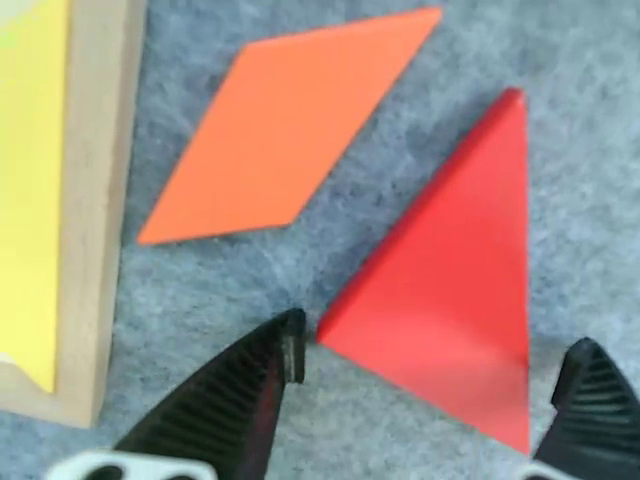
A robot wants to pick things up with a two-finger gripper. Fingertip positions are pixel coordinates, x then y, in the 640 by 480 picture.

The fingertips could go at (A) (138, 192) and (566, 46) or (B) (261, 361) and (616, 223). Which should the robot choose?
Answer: B

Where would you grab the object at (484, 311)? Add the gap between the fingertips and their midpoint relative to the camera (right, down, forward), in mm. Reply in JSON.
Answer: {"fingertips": [[326, 381], [583, 259]], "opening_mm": 70, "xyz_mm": [27, 21, 111]}

